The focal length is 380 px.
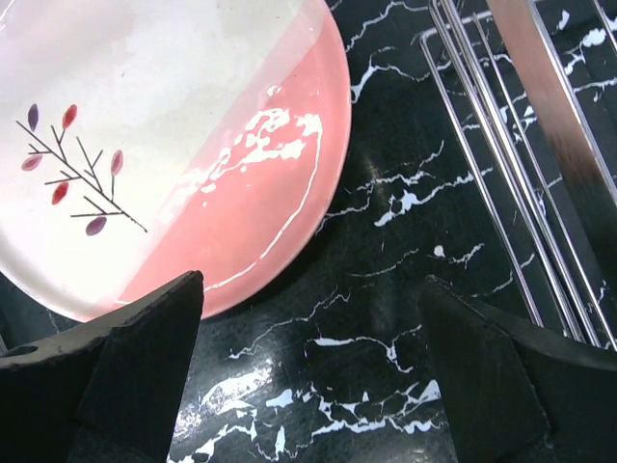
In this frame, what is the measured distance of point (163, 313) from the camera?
0.366ft

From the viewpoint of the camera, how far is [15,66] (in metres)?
0.209

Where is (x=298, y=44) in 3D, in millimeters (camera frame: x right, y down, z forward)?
(-7, -101, 198)

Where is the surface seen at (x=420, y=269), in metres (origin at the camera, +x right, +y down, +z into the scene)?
(0.056, 0.018, 0.196)

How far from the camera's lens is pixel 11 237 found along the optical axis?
195 millimetres

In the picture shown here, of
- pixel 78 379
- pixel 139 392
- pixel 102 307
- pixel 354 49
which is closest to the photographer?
pixel 78 379

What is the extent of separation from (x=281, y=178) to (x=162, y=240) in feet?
0.227

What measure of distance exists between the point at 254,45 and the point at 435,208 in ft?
0.426

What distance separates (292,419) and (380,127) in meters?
0.159

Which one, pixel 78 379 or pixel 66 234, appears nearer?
pixel 78 379

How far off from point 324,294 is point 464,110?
12.6 centimetres

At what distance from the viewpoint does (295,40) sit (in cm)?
19.9

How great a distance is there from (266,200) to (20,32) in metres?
0.170

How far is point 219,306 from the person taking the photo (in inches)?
7.16

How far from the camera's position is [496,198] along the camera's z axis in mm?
200

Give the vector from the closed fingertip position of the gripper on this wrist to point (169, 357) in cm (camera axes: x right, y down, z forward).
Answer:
(-4.2, 1.8, -3.3)

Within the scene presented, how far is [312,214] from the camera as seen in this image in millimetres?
181

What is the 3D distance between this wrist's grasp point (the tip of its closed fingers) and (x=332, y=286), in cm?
4.9

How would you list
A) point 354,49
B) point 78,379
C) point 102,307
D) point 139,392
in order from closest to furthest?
point 78,379
point 139,392
point 102,307
point 354,49

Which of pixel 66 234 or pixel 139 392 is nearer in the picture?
pixel 139 392

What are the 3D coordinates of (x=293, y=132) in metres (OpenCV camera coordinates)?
(-0.010, -0.053, 0.194)

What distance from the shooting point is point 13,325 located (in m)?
0.200

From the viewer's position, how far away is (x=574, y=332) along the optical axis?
0.617ft

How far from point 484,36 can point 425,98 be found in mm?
50

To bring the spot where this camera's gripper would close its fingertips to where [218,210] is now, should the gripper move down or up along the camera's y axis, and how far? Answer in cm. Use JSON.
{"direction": "up", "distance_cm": 3.2}

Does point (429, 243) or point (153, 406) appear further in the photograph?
point (429, 243)

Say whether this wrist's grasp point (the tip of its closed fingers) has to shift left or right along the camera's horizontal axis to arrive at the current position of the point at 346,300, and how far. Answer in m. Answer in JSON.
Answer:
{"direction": "right", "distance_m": 0.019}
